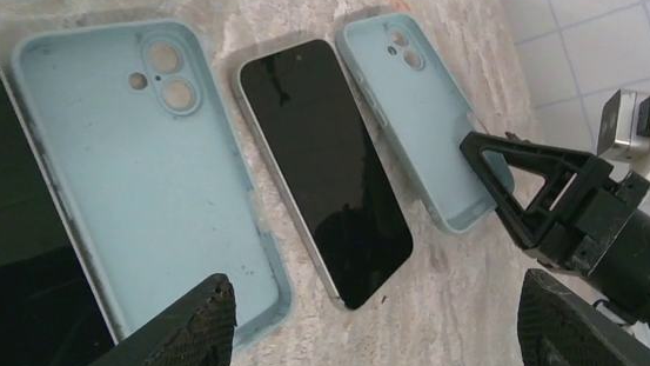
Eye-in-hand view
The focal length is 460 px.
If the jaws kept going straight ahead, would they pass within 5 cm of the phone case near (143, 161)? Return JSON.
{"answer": false}
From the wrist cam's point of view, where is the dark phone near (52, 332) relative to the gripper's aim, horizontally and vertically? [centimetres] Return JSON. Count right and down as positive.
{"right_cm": -11.0, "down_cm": 5.7}
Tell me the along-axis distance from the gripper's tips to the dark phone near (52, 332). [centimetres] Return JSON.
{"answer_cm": 3.7}
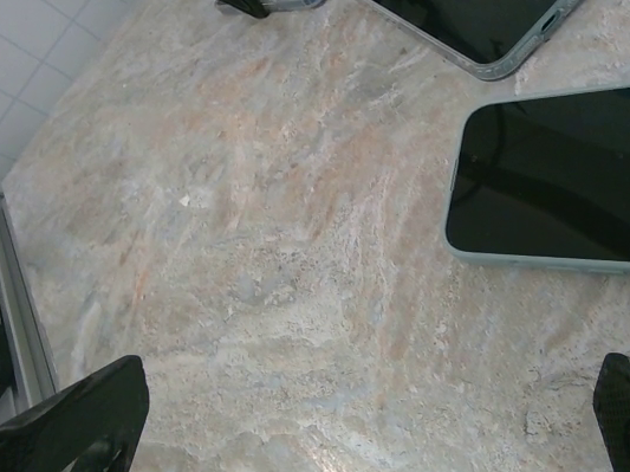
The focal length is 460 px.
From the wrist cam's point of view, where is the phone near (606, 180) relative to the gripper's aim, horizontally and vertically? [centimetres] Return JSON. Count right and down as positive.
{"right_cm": 8.4, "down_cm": -1.1}
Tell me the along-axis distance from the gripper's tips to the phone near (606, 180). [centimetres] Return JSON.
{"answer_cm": 8.3}
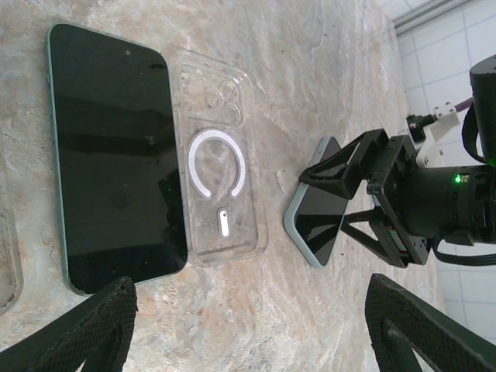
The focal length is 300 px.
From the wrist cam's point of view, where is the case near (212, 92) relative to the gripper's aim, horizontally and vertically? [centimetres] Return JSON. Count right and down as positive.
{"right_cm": -3.0, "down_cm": -2.8}
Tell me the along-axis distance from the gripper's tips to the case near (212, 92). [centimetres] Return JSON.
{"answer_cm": 18.4}
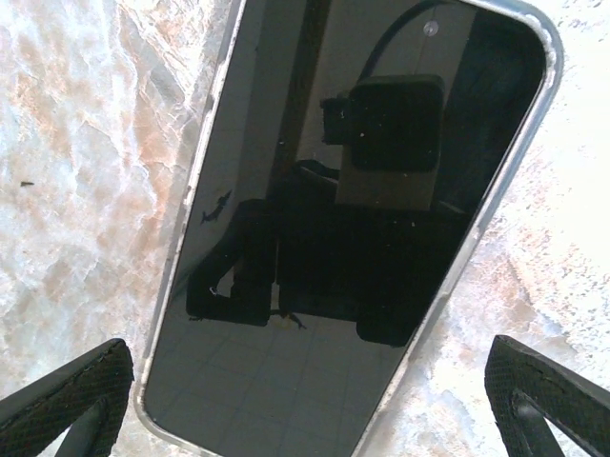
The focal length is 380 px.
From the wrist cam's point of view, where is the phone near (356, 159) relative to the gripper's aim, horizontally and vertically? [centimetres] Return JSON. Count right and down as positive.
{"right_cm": 1.3, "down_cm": -4.3}
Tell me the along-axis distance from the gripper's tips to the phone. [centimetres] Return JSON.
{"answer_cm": 3.0}
